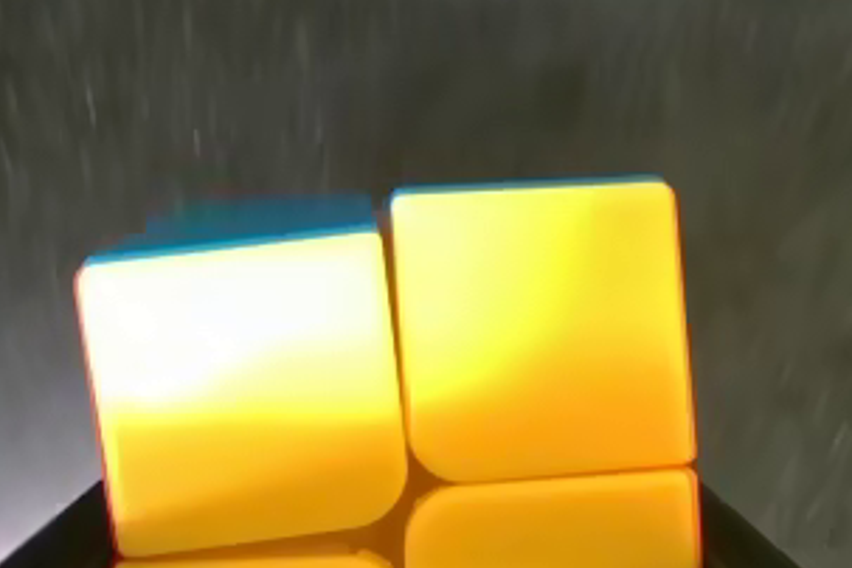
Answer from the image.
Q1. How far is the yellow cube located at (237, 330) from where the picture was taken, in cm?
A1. around 7.9 centimeters

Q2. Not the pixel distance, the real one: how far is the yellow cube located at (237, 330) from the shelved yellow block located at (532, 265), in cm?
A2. around 2.6 centimeters

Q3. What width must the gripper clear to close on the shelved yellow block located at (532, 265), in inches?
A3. around 1.0 inches

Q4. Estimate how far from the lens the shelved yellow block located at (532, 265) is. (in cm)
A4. around 8.1 centimeters

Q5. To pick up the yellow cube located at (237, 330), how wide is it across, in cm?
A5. around 2.6 centimeters

